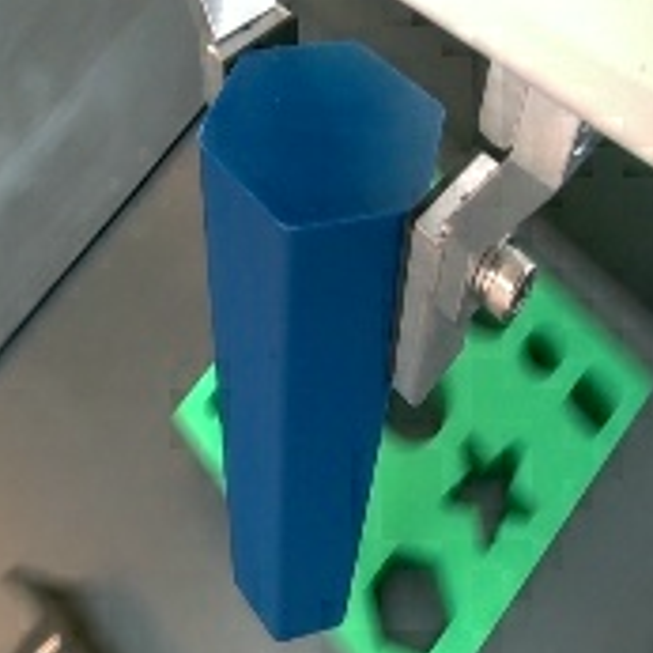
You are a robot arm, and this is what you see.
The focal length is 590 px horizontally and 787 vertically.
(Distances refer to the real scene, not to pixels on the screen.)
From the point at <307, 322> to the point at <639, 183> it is three hundred sixty-five millimetres.
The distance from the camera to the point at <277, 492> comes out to one hundred fifty-six millimetres.
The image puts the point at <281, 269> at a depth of one hundred fourteen millimetres.
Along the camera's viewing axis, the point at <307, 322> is one hundred twenty-three millimetres out.
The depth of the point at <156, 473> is four hundred fifty-nine millimetres.
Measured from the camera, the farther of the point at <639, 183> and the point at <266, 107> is the point at <639, 183>.
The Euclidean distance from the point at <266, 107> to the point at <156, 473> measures three hundred seventy-six millimetres.
